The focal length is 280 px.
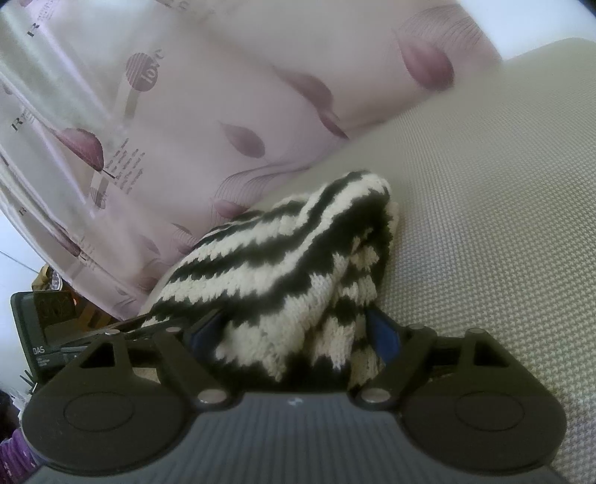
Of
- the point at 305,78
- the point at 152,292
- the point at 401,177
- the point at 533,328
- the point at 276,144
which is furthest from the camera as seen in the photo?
the point at 152,292

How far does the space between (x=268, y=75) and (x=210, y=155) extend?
0.604 feet

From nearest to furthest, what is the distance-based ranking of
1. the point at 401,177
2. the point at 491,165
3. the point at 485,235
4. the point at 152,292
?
the point at 485,235 → the point at 491,165 → the point at 401,177 → the point at 152,292

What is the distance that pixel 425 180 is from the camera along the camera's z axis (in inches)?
7.47

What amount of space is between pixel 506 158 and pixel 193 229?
581 mm

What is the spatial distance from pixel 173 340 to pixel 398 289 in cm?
11.6

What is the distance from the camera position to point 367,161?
11.32 inches

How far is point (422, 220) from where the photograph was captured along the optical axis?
0.167 metres

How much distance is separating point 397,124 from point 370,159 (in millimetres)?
68

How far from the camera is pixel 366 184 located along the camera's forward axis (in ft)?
0.473

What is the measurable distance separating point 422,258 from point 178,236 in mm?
638

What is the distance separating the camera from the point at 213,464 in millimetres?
37

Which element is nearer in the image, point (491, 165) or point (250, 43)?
point (491, 165)

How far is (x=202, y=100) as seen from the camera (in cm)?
37.8

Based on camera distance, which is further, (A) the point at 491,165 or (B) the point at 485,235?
(A) the point at 491,165

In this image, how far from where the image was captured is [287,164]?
1.446 ft

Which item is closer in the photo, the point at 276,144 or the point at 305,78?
the point at 305,78

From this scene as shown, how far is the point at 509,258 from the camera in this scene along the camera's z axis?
0.105 m

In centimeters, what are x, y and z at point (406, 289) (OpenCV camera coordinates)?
(5.7, 2.1, 14.2)

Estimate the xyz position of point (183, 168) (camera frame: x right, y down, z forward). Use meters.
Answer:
(-0.218, -0.153, 0.479)

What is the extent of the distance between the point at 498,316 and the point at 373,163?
0.214m

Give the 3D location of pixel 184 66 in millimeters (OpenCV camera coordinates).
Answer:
(-175, -279, 333)

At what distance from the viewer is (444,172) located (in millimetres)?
179
